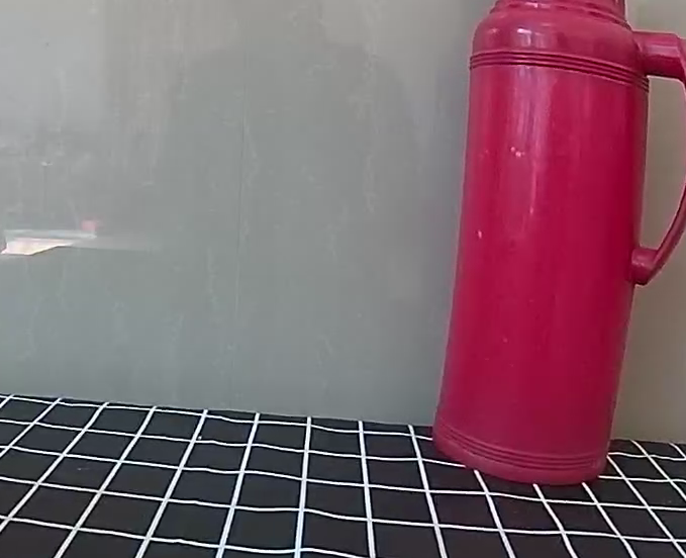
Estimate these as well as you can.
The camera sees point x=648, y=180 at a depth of 22.0 in.
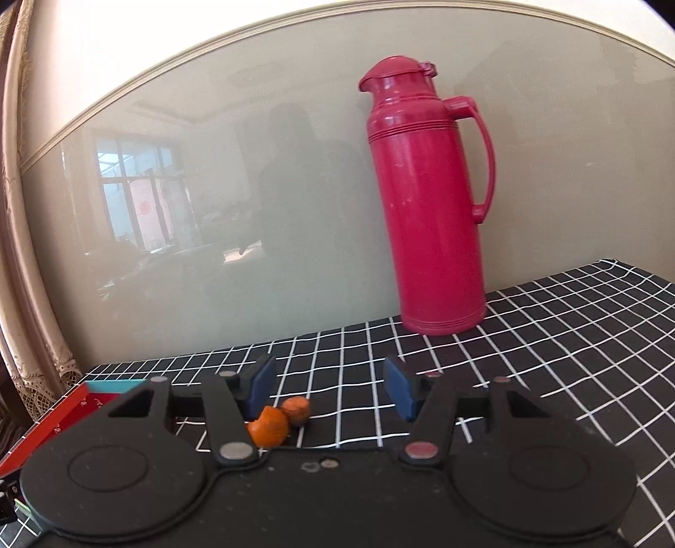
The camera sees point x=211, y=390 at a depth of 3.3 in.
